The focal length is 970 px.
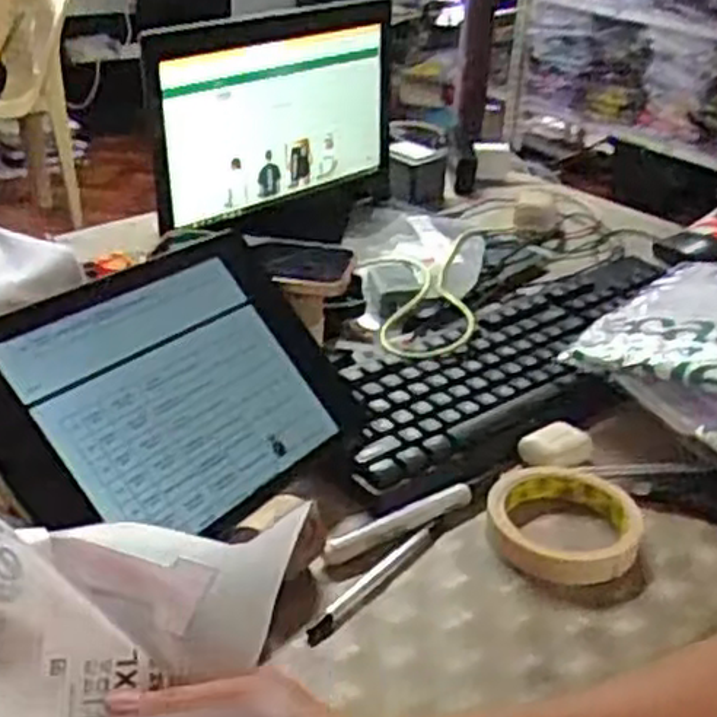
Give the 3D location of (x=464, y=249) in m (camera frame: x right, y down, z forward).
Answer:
(0.107, -0.110, 0.985)

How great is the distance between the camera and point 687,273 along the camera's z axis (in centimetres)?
88.4

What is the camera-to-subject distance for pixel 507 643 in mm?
534

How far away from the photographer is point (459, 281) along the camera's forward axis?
0.922 metres

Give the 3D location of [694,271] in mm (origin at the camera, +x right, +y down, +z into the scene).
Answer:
(306, -79, 884)

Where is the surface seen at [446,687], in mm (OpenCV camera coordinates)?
(46, 171, 503)

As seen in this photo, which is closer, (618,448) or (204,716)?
(204,716)

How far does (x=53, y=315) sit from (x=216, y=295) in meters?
0.122

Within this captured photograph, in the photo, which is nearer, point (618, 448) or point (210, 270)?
point (210, 270)

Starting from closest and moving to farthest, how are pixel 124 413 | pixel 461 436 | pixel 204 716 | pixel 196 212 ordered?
pixel 204 716 → pixel 124 413 → pixel 461 436 → pixel 196 212

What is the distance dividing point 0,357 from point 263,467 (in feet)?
0.545

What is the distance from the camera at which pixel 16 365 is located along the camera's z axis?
20.26 inches

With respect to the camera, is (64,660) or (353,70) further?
(353,70)

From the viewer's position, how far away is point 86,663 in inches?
15.54

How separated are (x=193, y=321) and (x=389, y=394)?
6.82 inches

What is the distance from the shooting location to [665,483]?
67.2 centimetres

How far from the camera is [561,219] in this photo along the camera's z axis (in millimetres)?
1078

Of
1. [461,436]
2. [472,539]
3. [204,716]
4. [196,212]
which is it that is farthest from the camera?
[196,212]

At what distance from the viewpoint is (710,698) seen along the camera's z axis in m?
0.396

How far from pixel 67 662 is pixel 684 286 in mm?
629

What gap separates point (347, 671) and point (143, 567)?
0.135 metres

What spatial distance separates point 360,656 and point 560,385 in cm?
31.1

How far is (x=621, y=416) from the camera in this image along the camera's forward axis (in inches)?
29.26
